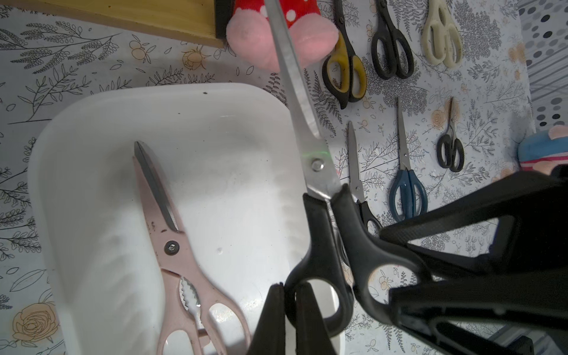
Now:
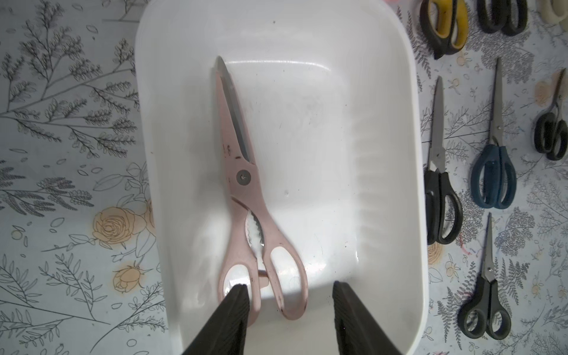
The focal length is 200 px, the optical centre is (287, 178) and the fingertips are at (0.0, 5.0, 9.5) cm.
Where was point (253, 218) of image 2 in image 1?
[187, 283]
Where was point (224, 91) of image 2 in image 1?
[143, 173]
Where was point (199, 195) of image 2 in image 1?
[128, 273]
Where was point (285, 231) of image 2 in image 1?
[221, 286]
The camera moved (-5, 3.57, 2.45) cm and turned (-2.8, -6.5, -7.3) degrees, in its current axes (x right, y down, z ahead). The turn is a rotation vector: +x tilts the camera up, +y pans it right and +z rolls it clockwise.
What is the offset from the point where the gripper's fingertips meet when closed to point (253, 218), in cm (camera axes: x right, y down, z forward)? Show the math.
Same point in image 1: (187, 283)
Lens distortion: small
Without the rotation = (187, 283) rotated by (2.8, 6.5, 7.3) degrees = (205, 255)
Disparity in x = 205 − 253 = -48 px
Pixels from centre = 205 − 287 = -82 px
Depth = (focal length × move right − pixels from centre × move ahead) / disparity = (200 × (-5) − (-82) × 2.45) / (-48) = (-1000 − (-200.9)) / (-48) = -799.1 / (-48) = 16.6 cm
Right of the camera ≈ -2.8 cm
Down from the camera ≈ 3.1 cm
Offset = (right, down, depth) − fingertips = (-2.8, 3.1, 16.6) − (0.0, 5.0, 9.5) = (-2.8, -1.9, 7.1) cm
If I closed now, would that point be between the fingertips? no
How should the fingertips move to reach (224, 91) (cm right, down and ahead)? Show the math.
Same point in image 1: (143, 173)
Lens distortion: small, but non-square pixels can throw off triangulation
Depth by eye ≈ 15.8 cm
Right of the camera ≈ -5.0 cm
Down from the camera ≈ -6.4 cm
Offset = (right, down, depth) − fingertips = (-5.0, -6.4, 15.8) − (0.0, 5.0, 9.5) = (-5.0, -11.4, 6.3) cm
If I closed now, would that point be between the fingertips? no
